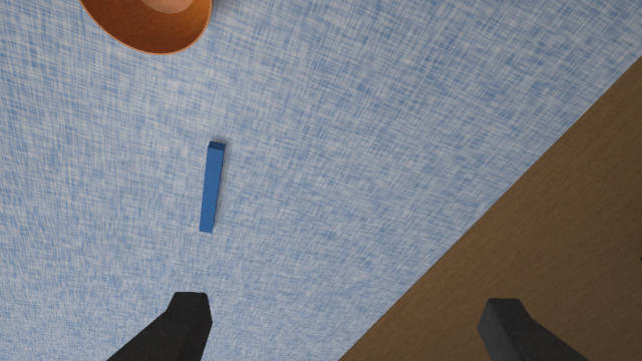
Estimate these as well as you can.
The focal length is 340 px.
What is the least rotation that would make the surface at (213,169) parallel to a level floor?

About 0°.

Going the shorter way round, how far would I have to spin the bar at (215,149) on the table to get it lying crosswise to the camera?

About 73°.

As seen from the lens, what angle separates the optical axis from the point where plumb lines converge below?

About 40°.

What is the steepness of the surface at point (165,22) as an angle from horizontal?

About 49°.

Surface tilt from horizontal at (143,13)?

About 48°.

